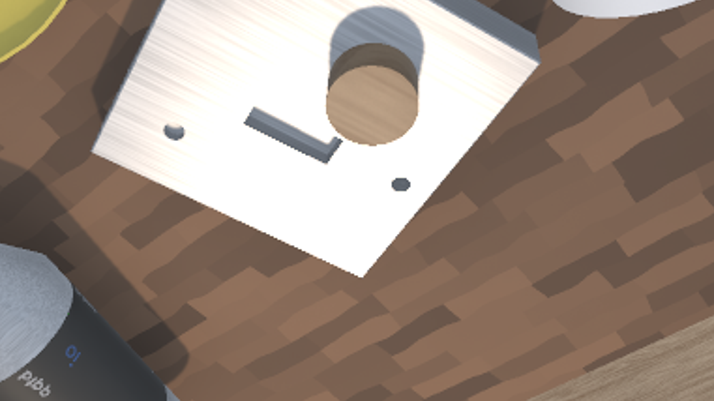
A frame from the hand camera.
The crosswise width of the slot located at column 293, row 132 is 1 cm.
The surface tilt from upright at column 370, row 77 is 90°.
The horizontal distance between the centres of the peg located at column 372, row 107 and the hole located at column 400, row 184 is 4 cm.
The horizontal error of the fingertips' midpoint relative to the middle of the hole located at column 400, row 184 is 8 cm.
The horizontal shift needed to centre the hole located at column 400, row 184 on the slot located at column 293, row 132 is 4 cm.
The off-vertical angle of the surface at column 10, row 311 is 30°.
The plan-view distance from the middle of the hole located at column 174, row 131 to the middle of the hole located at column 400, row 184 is 8 cm.
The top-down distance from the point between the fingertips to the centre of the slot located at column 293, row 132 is 6 cm.
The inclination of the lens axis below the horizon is 52°.
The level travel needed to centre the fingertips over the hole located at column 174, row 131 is 8 cm.
